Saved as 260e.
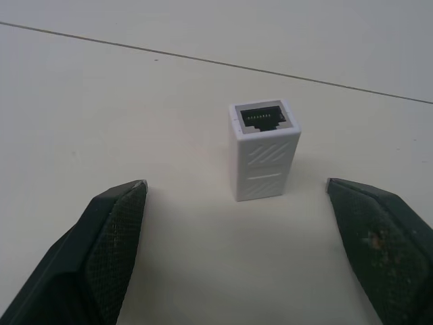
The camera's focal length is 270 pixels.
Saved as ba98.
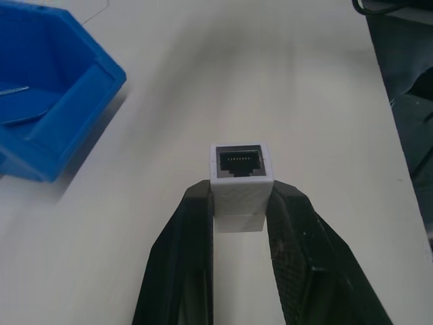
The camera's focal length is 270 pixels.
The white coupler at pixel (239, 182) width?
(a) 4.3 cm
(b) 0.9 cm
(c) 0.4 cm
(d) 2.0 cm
(d)
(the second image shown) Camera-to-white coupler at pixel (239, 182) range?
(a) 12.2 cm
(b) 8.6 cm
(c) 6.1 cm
(b)
